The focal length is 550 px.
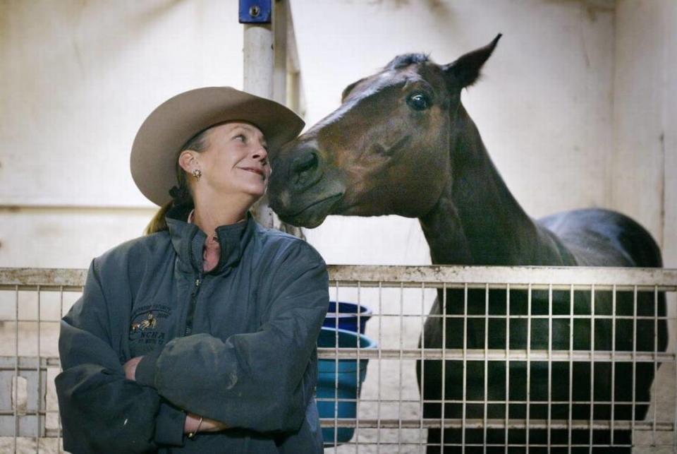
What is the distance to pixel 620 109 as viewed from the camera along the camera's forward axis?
570 cm

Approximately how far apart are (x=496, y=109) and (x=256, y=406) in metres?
5.29

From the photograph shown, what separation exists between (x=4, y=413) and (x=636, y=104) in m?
5.69

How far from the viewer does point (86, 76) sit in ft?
20.1

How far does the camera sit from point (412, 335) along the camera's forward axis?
582cm

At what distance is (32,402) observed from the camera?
160cm

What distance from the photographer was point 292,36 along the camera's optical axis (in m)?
2.64

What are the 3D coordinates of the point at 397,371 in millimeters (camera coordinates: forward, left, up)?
(5051, -538, -1321)

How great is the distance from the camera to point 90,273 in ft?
4.29

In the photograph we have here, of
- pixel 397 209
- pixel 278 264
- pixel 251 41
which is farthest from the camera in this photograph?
pixel 397 209

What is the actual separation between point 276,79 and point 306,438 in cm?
146

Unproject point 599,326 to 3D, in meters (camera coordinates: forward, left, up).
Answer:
(2.21, -1.04, -0.40)

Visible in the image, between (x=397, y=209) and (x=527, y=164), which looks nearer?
(x=397, y=209)

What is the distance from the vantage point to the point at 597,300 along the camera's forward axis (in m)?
2.31

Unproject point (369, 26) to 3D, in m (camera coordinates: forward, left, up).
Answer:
(5.36, -0.30, 1.94)

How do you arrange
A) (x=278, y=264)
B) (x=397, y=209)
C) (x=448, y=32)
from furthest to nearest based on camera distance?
1. (x=448, y=32)
2. (x=397, y=209)
3. (x=278, y=264)

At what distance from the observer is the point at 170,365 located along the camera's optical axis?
1073 mm

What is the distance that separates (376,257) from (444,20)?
2.52m

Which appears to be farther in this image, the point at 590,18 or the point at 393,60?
the point at 590,18

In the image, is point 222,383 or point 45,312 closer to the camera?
point 222,383

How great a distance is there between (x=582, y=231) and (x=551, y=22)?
3.07 m

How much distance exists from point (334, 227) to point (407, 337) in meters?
1.58

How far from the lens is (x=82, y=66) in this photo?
20.1ft
